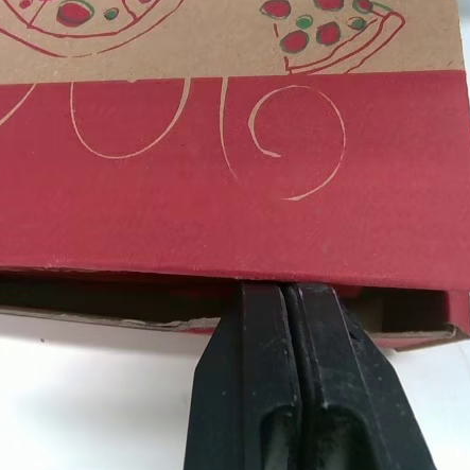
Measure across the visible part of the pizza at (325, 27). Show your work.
Physical size ≈ 3.3 cm
Edge pixels: (273, 27), (401, 27)
Size in pixels = 401 - 273 = 128 px
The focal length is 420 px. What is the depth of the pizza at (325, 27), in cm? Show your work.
Distance from the camera = focal length · physical size / size in pixels = 420 · 3.3 / 128 = 10.8 cm
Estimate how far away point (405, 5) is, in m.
0.107
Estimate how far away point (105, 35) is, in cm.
11.6
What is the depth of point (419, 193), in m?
0.088
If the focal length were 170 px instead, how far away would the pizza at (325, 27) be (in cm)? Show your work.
Distance from the camera = focal length · physical size / size in pixels = 170 · 3.3 / 128 = 4.4 cm
